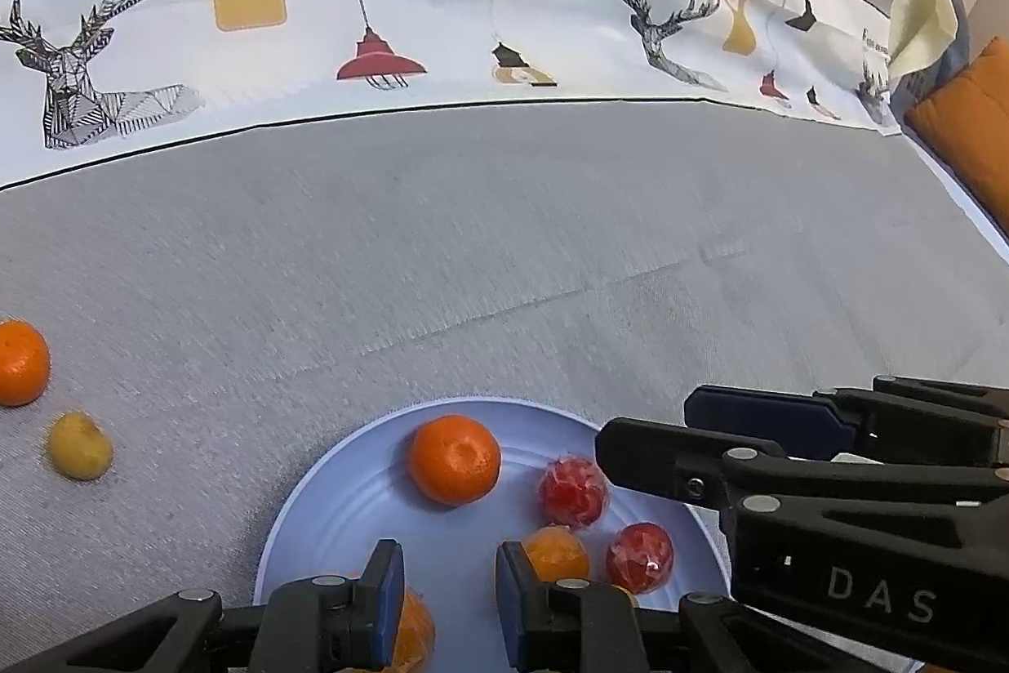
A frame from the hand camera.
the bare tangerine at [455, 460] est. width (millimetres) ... 39
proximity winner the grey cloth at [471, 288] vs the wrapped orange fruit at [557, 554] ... wrapped orange fruit
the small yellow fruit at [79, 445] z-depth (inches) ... 8.5
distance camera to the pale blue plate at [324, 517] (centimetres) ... 23.5
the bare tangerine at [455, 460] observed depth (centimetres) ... 24.9
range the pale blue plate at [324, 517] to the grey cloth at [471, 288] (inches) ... 6.6
